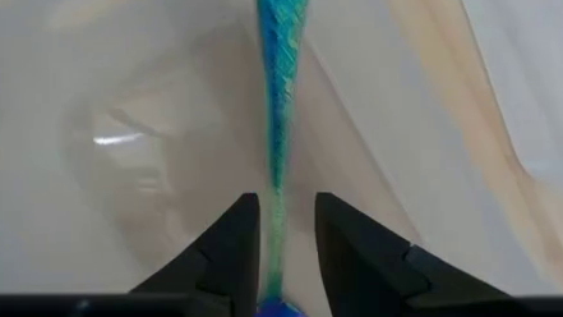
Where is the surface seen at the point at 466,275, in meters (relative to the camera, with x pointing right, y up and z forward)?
(0.029, -0.018, 0.069)

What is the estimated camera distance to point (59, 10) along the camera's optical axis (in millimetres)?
170

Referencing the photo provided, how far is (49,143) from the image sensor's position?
17.1cm

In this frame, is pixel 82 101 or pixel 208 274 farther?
pixel 82 101

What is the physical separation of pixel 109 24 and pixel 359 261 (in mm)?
152

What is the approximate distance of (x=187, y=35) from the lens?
181 millimetres

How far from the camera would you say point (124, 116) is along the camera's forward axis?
0.18 metres

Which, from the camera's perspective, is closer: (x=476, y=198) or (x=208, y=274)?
(x=208, y=274)

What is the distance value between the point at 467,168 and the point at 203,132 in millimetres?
127

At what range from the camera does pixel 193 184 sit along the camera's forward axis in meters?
0.18

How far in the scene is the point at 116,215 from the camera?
0.18 m

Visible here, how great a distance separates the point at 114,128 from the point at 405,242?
5.44 inches

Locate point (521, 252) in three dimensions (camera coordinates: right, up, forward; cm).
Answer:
(11.7, -4.6, 21.2)

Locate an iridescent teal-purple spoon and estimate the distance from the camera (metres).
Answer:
[281,19], 0.143 metres

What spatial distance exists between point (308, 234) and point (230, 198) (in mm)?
39

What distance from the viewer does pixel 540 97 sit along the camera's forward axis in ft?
0.70

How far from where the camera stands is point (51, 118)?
0.17 m

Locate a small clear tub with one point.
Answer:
(40,146)

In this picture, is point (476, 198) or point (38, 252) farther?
point (476, 198)
